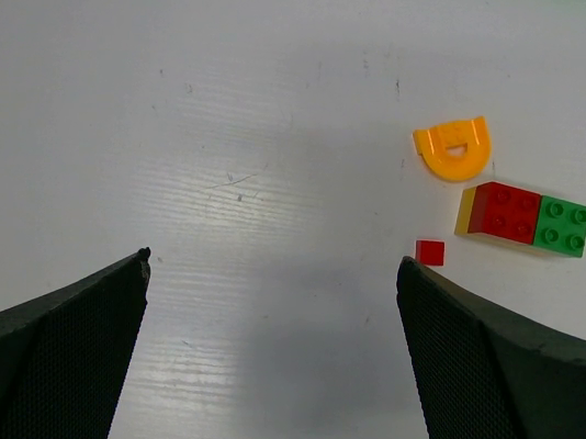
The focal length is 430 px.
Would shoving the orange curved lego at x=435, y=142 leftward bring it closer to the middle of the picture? yes
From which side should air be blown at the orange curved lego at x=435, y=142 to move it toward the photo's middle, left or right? right
